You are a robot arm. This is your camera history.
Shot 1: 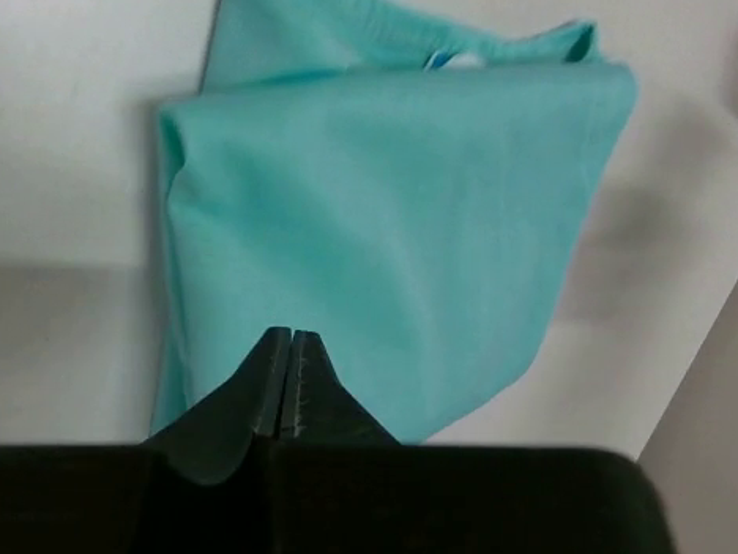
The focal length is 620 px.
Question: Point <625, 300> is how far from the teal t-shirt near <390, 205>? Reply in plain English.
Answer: Roughly 338 mm in a straight line.

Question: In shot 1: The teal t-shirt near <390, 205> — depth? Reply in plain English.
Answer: I'd say 230 mm.

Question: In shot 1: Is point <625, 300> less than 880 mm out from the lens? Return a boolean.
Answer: true

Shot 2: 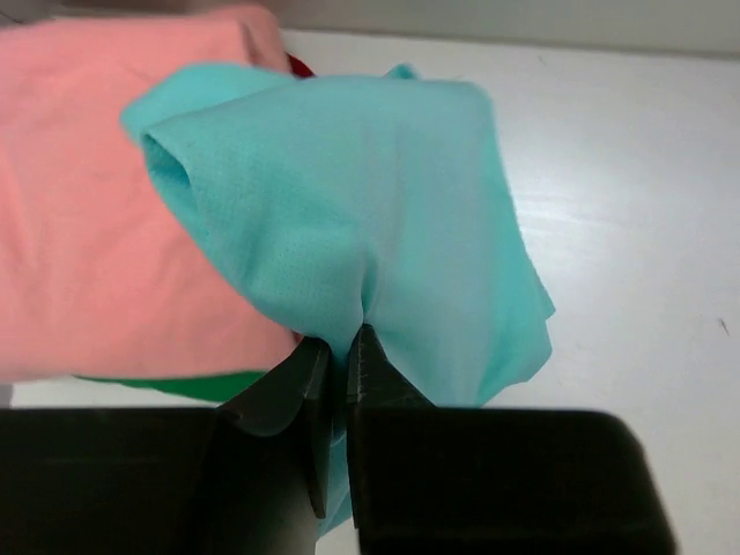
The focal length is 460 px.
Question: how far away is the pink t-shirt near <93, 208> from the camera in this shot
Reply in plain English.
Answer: Around 242 mm.

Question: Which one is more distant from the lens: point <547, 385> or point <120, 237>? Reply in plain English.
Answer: Farther: point <547, 385>

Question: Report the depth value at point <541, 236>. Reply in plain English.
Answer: Estimated at 301 mm.

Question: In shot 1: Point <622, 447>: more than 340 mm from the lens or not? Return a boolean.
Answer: true

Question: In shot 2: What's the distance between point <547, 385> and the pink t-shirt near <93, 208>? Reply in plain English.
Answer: Best guess: 296 mm.

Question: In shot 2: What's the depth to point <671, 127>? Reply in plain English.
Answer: About 291 mm.

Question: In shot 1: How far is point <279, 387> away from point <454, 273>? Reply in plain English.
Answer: 184 mm or so.

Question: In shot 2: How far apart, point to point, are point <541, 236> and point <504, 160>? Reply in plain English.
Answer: About 57 mm apart.

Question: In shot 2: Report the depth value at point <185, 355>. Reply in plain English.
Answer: 239 mm.

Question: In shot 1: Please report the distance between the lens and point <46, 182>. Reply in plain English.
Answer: Approximately 167 mm.

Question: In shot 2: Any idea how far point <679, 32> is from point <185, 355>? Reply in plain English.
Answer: About 358 mm apart.

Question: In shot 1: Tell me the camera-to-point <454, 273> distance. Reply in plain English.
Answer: The depth is 279 mm.

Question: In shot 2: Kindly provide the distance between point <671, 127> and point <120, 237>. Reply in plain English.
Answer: Around 342 mm, point to point.

